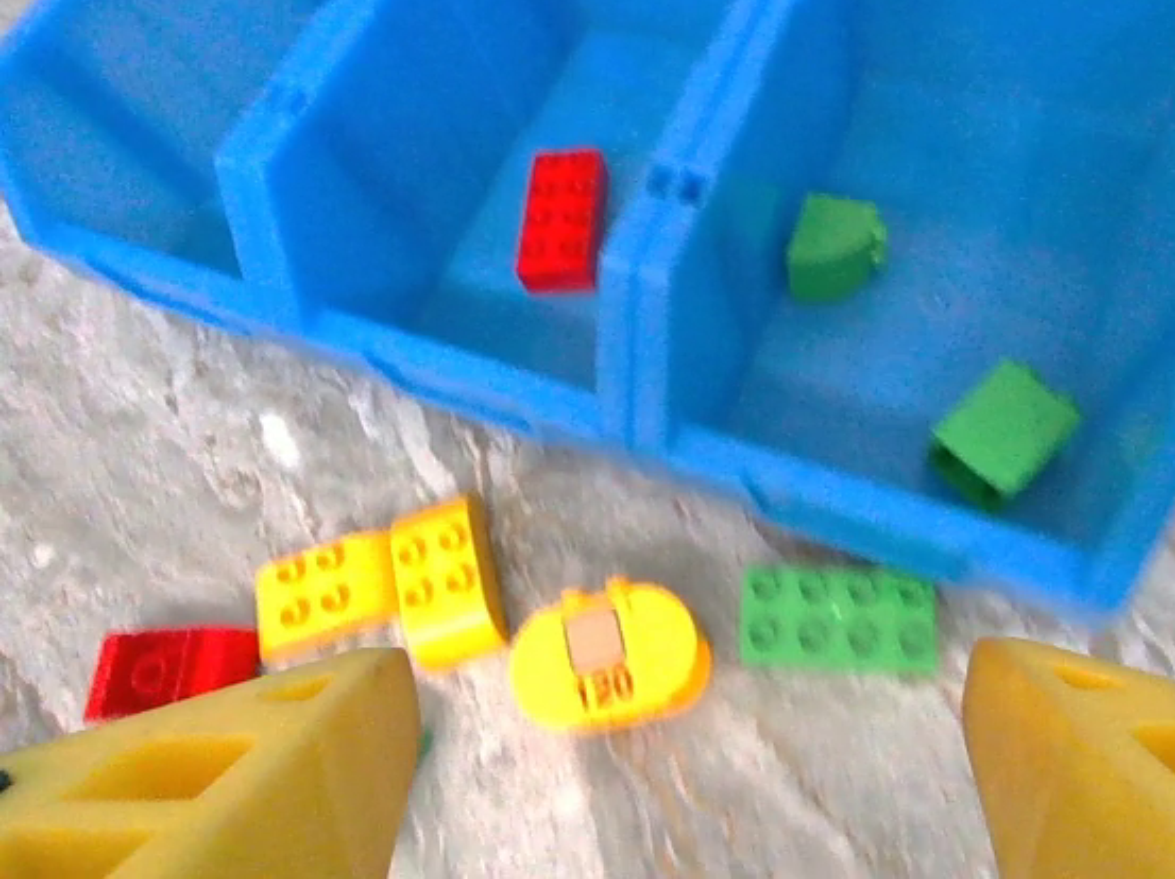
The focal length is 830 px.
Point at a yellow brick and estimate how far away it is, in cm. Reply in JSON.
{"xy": [440, 548], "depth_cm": 30.7}
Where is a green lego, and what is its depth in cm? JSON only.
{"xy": [814, 618], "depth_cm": 27.6}
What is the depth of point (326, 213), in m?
0.31
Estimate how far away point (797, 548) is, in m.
0.31
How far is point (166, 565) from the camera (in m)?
0.35
